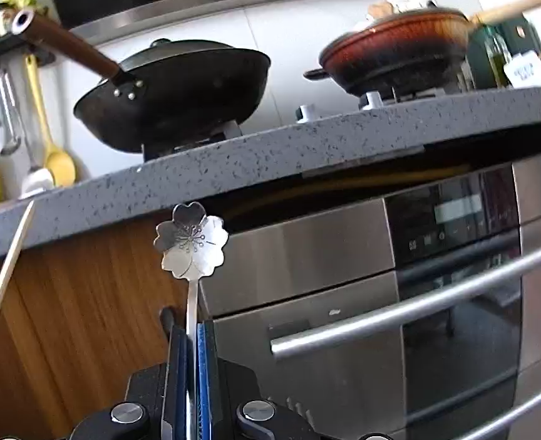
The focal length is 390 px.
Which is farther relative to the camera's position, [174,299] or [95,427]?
[174,299]

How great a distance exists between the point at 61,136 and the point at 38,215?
2.132 ft

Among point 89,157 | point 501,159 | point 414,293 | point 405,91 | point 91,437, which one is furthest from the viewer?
point 89,157

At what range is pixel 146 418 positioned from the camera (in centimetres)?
7.1

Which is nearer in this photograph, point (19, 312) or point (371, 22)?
point (19, 312)

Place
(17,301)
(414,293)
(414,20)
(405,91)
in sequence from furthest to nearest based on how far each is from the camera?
(405,91), (414,20), (414,293), (17,301)

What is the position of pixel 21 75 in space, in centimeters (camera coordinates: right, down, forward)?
(-60.3, -38.0, 77.3)

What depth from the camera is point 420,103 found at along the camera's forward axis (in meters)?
0.350

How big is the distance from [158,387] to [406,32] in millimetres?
642

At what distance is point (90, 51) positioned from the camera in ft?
1.269

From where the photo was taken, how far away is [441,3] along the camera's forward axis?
95.8 centimetres

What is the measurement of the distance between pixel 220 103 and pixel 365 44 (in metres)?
0.269

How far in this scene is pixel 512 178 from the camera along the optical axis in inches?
15.97

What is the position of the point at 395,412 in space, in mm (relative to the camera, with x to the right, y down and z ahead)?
(160, 224, 407)

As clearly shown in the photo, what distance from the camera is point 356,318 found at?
1.140 ft

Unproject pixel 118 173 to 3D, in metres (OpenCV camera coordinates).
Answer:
(-0.130, -0.041, 0.314)

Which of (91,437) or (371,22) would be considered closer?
(91,437)

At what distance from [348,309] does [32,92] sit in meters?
0.860

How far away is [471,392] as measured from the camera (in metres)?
0.429

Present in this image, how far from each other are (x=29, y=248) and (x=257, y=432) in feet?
1.066

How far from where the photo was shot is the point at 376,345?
0.392m

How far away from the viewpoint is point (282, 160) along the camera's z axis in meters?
0.333

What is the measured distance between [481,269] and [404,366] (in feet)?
0.471
